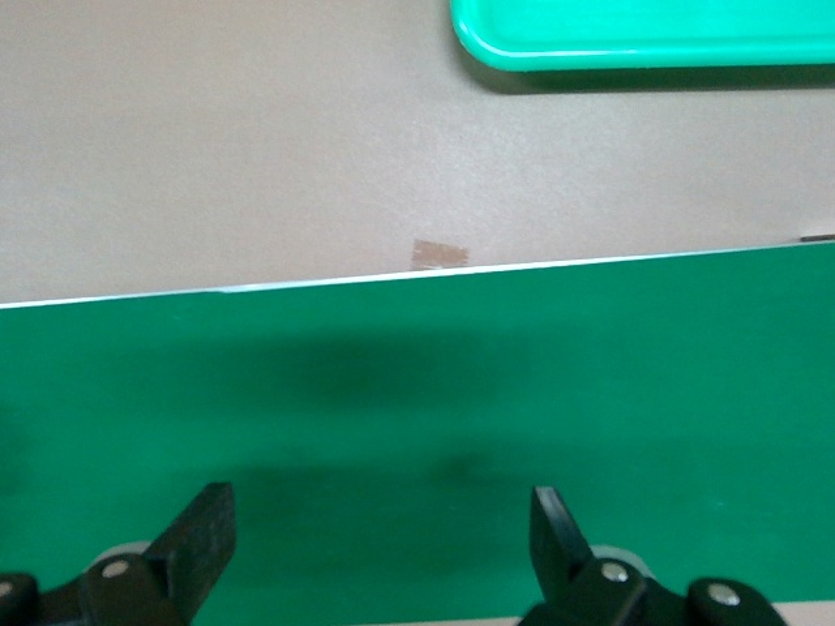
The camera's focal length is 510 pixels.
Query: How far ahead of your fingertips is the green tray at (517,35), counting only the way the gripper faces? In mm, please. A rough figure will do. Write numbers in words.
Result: One hundred ten millimetres.
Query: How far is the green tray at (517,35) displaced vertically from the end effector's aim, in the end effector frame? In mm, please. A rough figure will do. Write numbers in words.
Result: Up by one hundred eighty-nine millimetres.
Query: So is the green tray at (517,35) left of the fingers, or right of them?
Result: Right.
